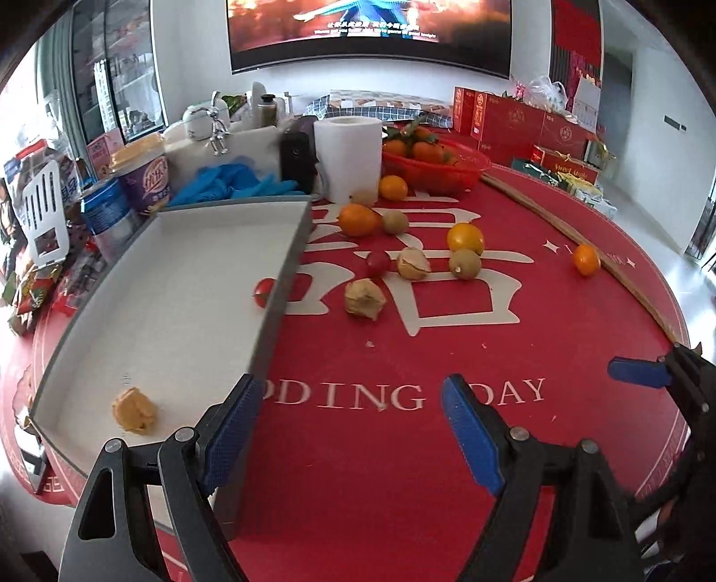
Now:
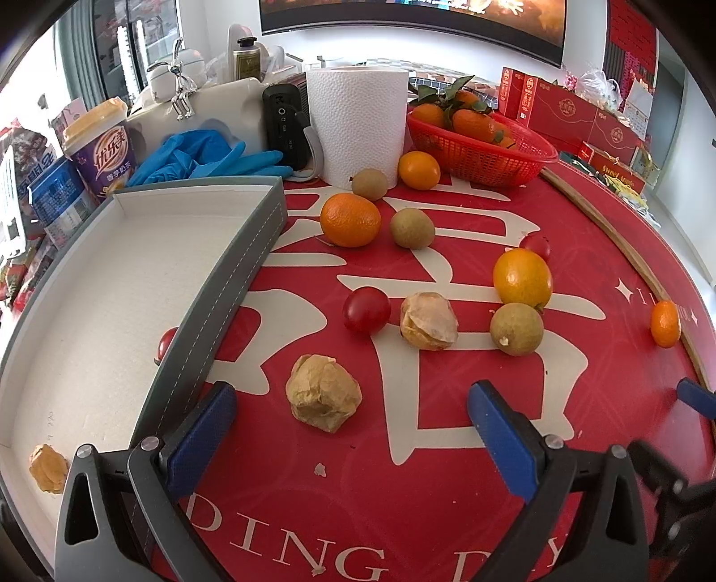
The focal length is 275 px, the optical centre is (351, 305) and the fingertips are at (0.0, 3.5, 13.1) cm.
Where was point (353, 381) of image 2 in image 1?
[380, 291]
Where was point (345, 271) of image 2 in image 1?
[358, 249]
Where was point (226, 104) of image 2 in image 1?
[254, 145]
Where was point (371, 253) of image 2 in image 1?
[371, 239]
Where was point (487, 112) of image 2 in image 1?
[436, 142]
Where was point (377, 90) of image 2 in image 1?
[364, 137]
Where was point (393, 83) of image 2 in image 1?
[375, 131]
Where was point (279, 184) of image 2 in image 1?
[310, 201]
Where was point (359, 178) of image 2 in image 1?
[355, 196]
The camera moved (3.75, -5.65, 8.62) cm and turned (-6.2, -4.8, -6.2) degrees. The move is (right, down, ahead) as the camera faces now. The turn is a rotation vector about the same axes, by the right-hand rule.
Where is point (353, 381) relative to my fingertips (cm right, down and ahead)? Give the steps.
Match in image 1: (380, 291)
Lens distortion: small
Without the rotation = (380, 291) rotated by (6.2, 4.8, 6.2) degrees = (407, 265)
Disparity in y = 265 - 381 = -116 px
Pixels from centre = 265 - 305 = -40 px
Depth = (focal length · move down - pixels from centre · move ahead) / disparity = (275 · (-5.65) - (-40) · 8.62) / (-116) = (-1553.75 - (-344.8)) / (-116) = -1208.95 / (-116) = 10.4 cm
Right of the camera = (x - centre x) · depth / focal length = (353 - 351) · 10.4 / 275 = 0.1 cm
Down from the camera = (y - centre y) · depth / focal length = (381 - 305) · 10.4 / 275 = 2.9 cm
From the fingertips = (right, down, depth) - fingertips = (0.1, 2.9, 10.4) - (0.0, 3.5, 13.1) = (0.1, -0.6, -2.7) cm
Between the fingers? maybe
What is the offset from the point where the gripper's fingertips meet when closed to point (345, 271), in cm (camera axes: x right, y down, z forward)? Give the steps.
Match in image 1: (358, 249)
Lens distortion: small
Without the rotation = (358, 249) rotated by (6.2, 4.8, 6.2) degrees = (390, 219)
Disparity in y = 219 - 271 = -52 px
Pixels from centre = 219 - 305 = -86 px
Depth = (focal length · move down - pixels from centre · move ahead) / disparity = (275 · (-5.65) - (-86) · 8.62) / (-52) = (-1553.75 - (-741.32)) / (-52) = -812.43 / (-52) = 15.6 cm
Right of the camera = (x - centre x) · depth / focal length = (345 - 351) · 15.6 / 275 = -0.3 cm
Down from the camera = (y - centre y) · depth / focal length = (271 - 305) · 15.6 / 275 = -1.9 cm
From the fingertips = (right, down, depth) - fingertips = (-0.3, -1.9, 15.6) - (0.0, 3.5, 13.1) = (-0.3, -5.4, 2.5) cm
Between the fingers? no
